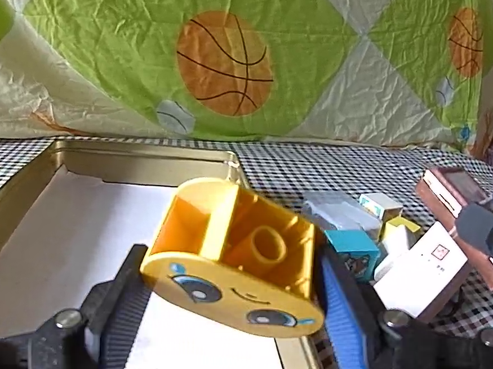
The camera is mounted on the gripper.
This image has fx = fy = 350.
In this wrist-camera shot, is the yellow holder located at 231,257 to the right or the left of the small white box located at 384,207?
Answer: left
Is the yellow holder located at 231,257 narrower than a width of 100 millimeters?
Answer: yep
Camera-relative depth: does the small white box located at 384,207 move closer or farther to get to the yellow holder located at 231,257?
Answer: closer
